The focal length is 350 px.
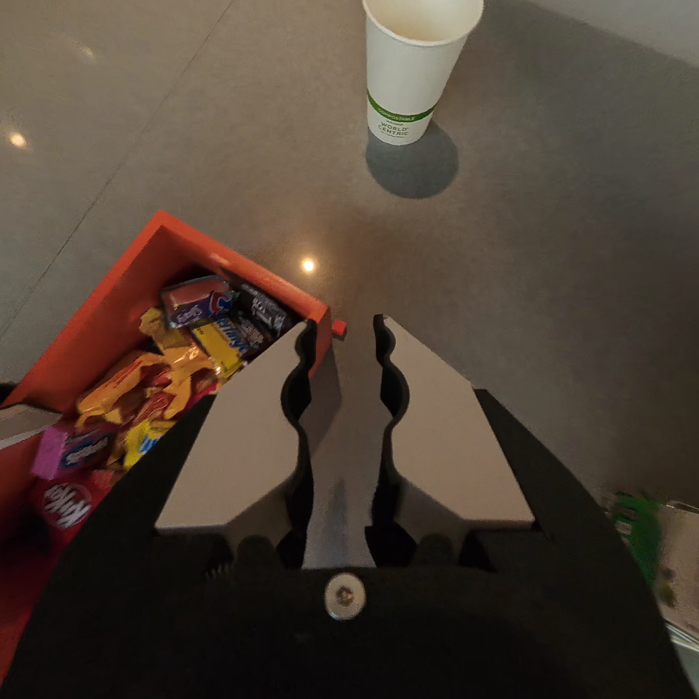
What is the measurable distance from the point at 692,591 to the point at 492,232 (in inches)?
11.69

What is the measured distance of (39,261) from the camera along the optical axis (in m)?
0.32

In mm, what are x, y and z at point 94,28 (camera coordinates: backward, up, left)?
(-373, 337, 267)

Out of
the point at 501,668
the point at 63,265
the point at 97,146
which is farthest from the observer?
the point at 97,146

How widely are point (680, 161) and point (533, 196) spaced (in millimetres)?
167

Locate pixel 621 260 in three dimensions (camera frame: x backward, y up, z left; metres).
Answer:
(-0.339, 0.086, -0.264)

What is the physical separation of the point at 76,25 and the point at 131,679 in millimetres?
566

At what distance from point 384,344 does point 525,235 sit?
0.29 meters

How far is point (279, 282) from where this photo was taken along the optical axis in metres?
0.22

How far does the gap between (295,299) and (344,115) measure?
0.844 ft

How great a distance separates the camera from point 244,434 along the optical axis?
0.268 feet

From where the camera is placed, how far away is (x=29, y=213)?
1.075 feet

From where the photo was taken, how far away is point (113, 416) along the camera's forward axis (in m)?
0.23

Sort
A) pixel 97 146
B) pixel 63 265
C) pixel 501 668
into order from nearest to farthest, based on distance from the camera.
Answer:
pixel 501 668 → pixel 63 265 → pixel 97 146

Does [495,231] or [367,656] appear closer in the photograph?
[367,656]

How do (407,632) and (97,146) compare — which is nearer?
(407,632)

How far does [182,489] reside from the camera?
0.227 feet

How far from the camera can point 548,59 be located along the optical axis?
0.39m

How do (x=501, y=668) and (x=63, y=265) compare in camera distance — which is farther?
(x=63, y=265)

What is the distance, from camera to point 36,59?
362 millimetres

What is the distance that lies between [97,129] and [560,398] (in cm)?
50.8

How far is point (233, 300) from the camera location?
0.26m

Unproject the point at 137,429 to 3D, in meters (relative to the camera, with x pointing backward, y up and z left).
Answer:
(-0.238, -0.054, 0.143)
